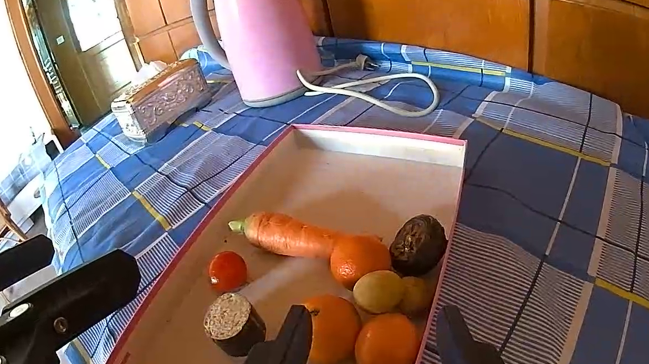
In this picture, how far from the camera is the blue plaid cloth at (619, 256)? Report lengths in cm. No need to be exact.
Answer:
23 centimetres
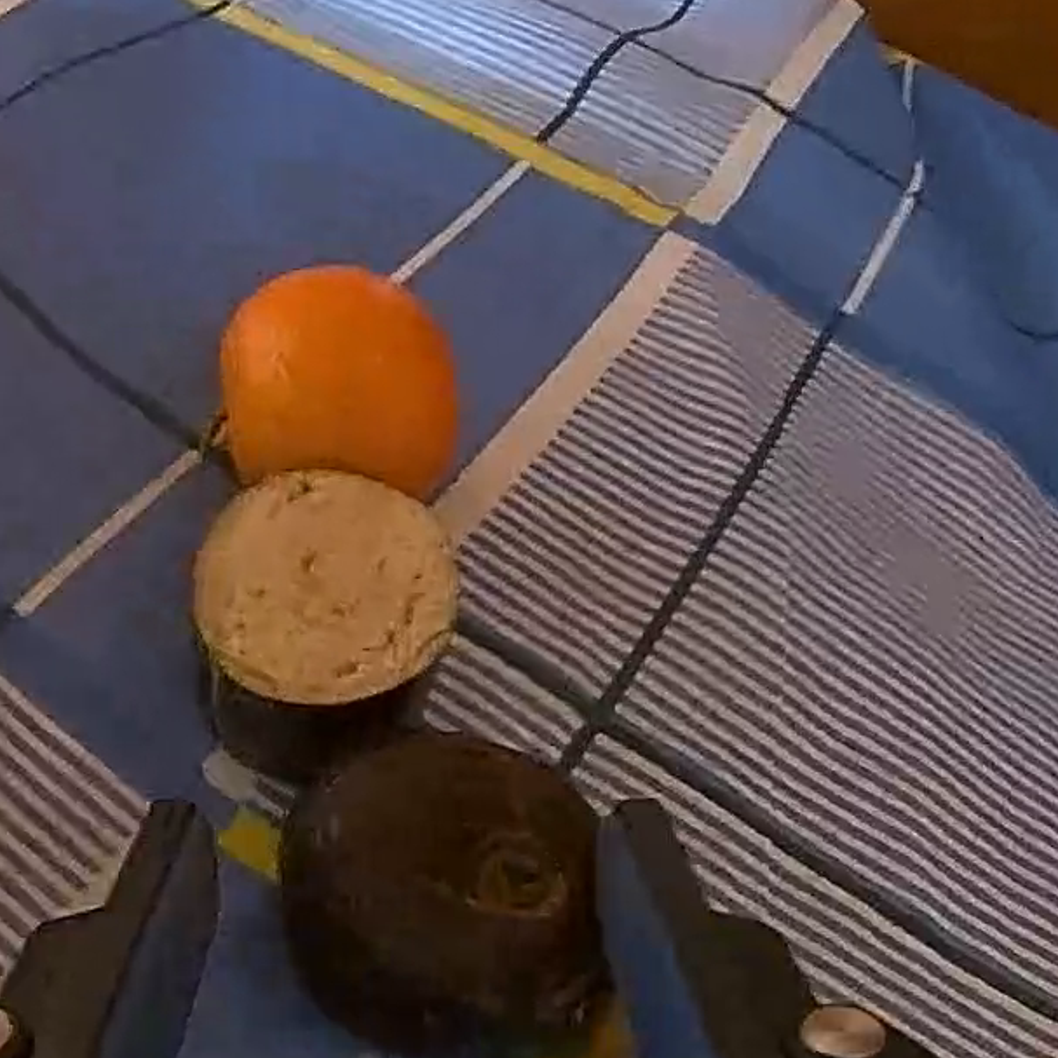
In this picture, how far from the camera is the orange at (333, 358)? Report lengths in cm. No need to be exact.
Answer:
15 centimetres
